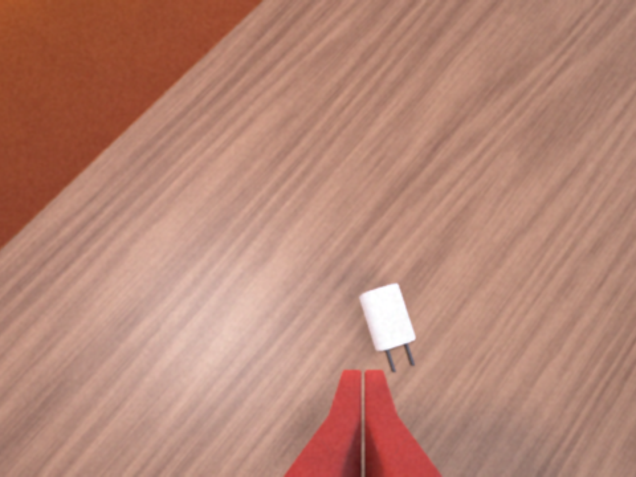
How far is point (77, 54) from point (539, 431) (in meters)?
0.761

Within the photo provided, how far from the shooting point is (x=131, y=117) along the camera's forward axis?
1083mm

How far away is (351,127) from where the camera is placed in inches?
15.43

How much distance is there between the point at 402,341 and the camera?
1.132 ft

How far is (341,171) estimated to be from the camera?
0.385 meters

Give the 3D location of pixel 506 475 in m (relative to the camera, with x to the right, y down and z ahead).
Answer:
(0.120, 0.150, 0.356)

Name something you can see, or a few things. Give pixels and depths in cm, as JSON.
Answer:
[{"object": "plug", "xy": [387, 321], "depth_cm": 34.7}]

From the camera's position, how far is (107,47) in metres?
0.865

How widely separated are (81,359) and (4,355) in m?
0.041

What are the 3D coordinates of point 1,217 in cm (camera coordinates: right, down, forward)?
(-50.7, -3.3, 96.4)

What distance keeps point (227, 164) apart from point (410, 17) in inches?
6.83

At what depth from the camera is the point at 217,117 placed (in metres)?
0.383

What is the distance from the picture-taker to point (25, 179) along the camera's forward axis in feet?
3.083

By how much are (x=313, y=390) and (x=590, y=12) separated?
0.355 metres

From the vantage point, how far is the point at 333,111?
15.46 inches
